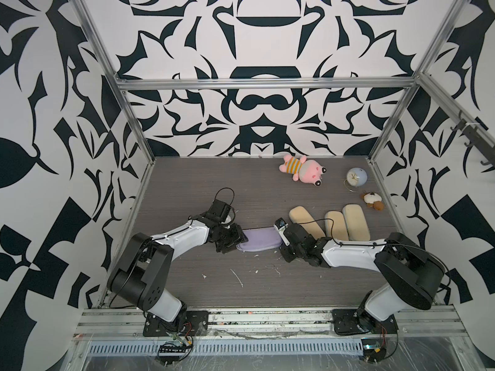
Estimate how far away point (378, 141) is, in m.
1.175
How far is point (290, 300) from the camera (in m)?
0.806
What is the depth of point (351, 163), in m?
1.231
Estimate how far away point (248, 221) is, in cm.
100.5
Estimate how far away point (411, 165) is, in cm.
99.0
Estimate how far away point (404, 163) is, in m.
1.032
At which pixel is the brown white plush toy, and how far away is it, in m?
(372, 200), 1.035 m
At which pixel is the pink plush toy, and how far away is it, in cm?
(310, 171), 109.1 cm
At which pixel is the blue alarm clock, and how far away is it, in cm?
(357, 176), 104.5 cm
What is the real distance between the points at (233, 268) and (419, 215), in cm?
76.9
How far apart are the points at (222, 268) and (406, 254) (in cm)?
59.7
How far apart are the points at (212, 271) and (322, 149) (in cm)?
81.8
